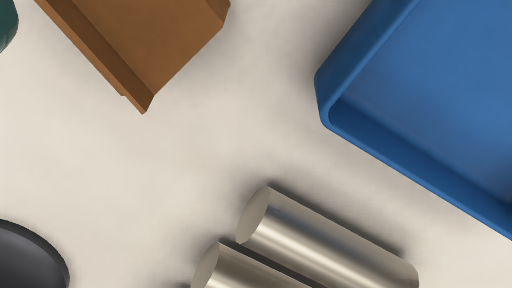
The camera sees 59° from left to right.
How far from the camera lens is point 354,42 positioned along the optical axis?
216mm

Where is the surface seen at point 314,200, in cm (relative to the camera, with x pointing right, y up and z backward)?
(3.9, -3.7, -30.0)

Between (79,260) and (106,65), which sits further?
(79,260)

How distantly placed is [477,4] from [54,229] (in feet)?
0.99

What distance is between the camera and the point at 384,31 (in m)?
0.19

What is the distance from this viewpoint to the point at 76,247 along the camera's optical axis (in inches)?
13.06

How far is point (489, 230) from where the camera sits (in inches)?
12.15

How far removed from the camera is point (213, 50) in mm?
246

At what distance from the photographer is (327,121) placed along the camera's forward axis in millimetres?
216

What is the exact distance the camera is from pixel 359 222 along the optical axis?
0.31 metres

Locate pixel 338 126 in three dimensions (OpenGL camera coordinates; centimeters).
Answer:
(4.0, 0.8, -21.8)

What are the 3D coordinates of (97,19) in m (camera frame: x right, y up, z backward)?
(-0.059, 0.046, -0.168)

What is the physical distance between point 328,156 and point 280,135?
0.03m

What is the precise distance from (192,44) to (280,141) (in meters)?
0.10

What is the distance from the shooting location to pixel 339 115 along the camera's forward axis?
0.757 feet

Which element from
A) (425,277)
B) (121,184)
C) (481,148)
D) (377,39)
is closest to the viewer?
(377,39)

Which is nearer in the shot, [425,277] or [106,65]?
[106,65]

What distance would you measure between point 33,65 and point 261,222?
0.515ft

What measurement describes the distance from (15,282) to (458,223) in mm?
319

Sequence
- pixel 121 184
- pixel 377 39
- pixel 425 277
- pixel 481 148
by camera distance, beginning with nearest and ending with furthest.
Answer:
pixel 377 39, pixel 481 148, pixel 121 184, pixel 425 277

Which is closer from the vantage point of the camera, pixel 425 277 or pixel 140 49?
pixel 140 49

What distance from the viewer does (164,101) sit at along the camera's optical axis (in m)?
0.26
